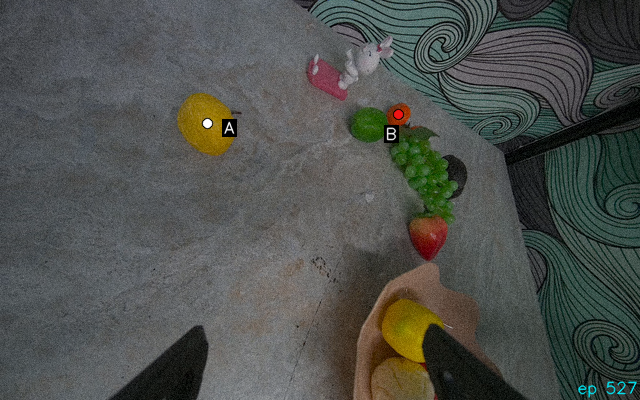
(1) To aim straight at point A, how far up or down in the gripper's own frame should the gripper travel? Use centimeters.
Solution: 5.7 up
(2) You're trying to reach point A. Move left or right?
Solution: left
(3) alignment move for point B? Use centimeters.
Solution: 16.1 right, 4.3 up
